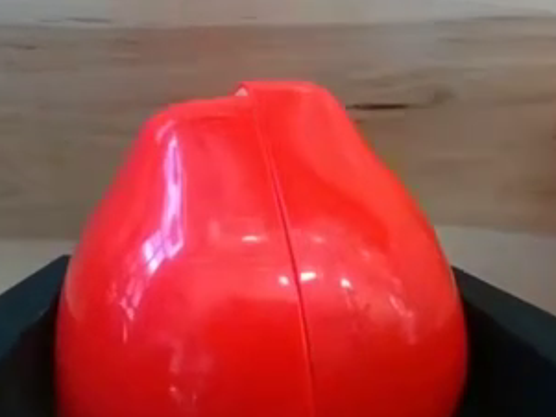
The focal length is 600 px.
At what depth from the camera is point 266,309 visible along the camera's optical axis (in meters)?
0.069

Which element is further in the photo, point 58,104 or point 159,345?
point 58,104

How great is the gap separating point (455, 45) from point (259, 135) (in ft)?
0.182

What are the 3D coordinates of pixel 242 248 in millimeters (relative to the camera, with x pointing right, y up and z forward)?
(-4, -5, 70)

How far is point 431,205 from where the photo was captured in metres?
0.125

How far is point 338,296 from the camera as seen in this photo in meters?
0.071

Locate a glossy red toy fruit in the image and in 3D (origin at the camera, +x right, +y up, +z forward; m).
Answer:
(265, 305), at (-0.002, -0.011, 0.069)

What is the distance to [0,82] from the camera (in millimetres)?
104

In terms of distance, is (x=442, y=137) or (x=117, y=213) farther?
(x=442, y=137)

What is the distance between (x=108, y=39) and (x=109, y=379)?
0.063 meters

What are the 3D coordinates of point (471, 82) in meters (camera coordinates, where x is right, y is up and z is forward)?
(0.037, 0.024, 0.119)

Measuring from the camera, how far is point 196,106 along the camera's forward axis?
3.25 inches

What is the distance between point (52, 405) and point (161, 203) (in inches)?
1.32

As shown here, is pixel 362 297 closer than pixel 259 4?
Yes

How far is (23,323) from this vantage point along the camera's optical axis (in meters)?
0.074

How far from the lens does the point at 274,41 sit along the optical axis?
11.0cm

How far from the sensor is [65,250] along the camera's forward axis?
116 millimetres
